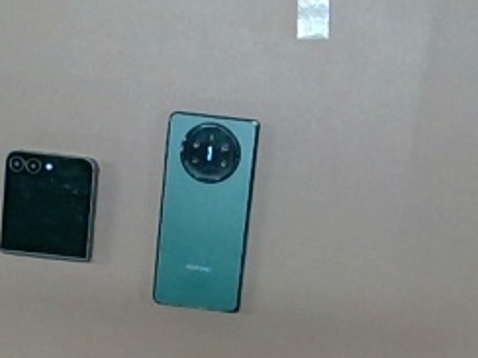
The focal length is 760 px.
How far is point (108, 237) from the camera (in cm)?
62.2
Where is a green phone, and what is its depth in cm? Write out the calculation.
Position in the image: (212, 149)
Opposite edges: (194, 306), (215, 115)
Apparent size = √((215 − 194)² + (306 − 115)²) = 192 px
Physical size ≈ 15.5 cm
Depth = focal length × physical size ÷ apparent size = 760 × 15.5 ÷ 192 = 61.4 cm
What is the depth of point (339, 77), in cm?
59.5
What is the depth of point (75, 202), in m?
0.609
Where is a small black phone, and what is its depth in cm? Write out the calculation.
Position in the image: (51, 188)
Opposite edges: (44, 256), (52, 154)
Apparent size = √((52 − 44)² + (256 − 154)²) = 102 px
Physical size ≈ 8.3 cm
Depth = focal length × physical size ÷ apparent size = 760 × 8.3 ÷ 102 = 61.8 cm
